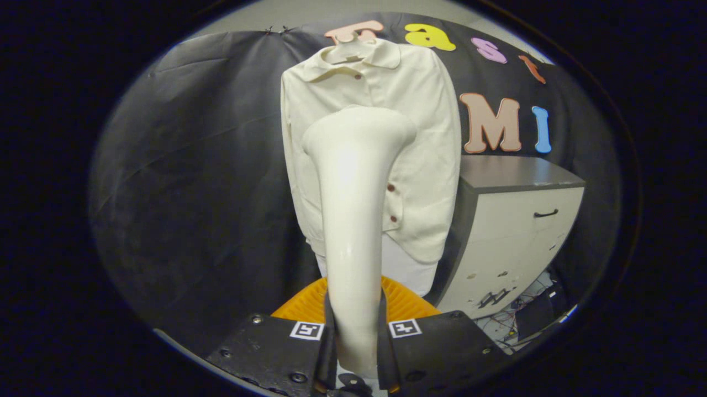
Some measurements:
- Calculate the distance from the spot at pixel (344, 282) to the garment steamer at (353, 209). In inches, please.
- 1.8 in
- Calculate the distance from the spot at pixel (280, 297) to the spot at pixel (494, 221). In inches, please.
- 30.3 in
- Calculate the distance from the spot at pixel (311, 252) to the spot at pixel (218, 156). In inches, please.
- 20.9 in
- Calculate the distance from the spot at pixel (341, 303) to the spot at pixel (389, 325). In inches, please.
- 1.4 in
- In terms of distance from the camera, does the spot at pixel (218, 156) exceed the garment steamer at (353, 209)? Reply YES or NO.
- YES
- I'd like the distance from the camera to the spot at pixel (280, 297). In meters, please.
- 0.587 m
